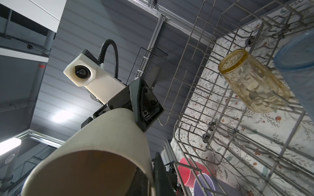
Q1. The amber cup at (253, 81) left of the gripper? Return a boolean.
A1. False

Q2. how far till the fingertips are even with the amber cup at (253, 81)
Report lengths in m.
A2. Roughly 0.156 meters.

